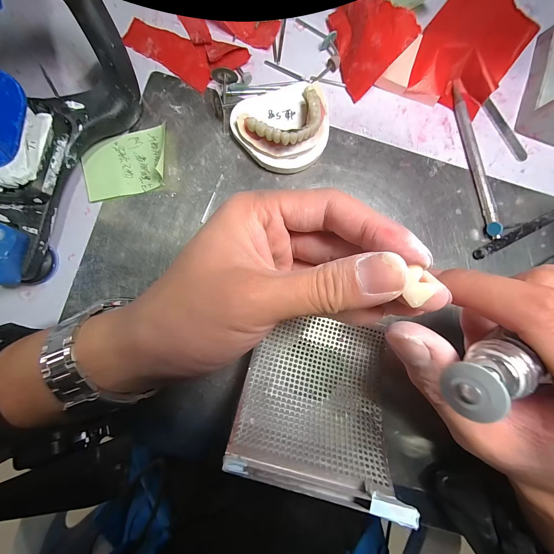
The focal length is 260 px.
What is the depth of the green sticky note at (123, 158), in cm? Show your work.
Edge pixels: (83, 171), (164, 155)
Real size ≈ 6.7 cm
Apparent size = sqrt((164 - 83)^2 + (171 - 155)^2) = 83 px
Depth = focal length * real size / apparent size = 260 * 6.7 / 83 = 21.0 cm
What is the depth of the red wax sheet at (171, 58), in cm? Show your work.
Edge pixels: (128, 27), (210, 77)
Real size ≈ 8.1 cm
Apparent size = sqrt((210 - 128)^2 + (77 - 27)^2) = 96 px
Depth = focal length * real size / apparent size = 260 * 8.1 / 96 = 21.9 cm
